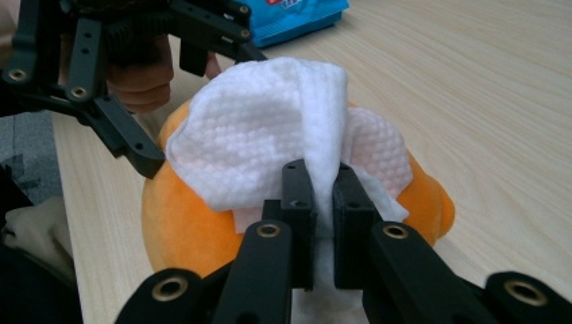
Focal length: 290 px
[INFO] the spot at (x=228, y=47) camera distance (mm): 184
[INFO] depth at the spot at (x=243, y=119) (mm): 98
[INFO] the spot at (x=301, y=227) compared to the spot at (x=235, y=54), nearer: spot at (x=301, y=227)
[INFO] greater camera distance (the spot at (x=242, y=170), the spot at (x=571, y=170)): spot at (x=571, y=170)
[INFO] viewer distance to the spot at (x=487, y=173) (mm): 200
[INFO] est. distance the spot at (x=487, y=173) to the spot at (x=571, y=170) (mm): 53
